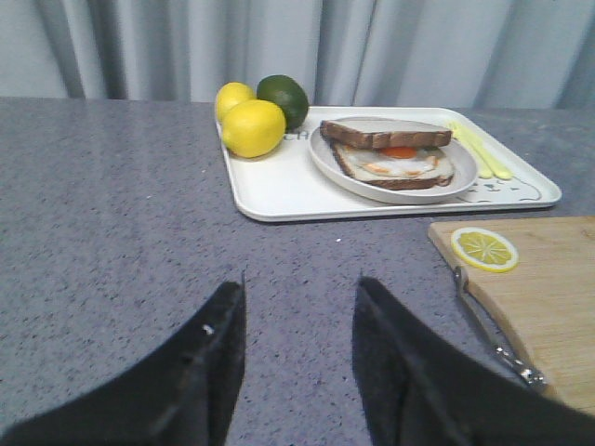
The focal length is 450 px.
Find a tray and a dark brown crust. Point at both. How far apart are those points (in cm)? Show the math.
Tray: pixel (280, 186), depth ≈ 49.6 cm
Dark brown crust: pixel (375, 139), depth ≈ 49.0 cm
Offset in the image plane ≈ 11.4 cm
Depth offset = 49.6 − 49.0 = 0.6 cm
Total distance = √(offset in the image plane² + depth offset²) = √(11.4² + 0.6²) = 11.4 cm
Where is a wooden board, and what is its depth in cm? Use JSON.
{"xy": [540, 302], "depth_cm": 36.5}
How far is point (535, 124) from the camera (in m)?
0.733
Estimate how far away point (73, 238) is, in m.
0.392
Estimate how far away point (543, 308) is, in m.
0.360
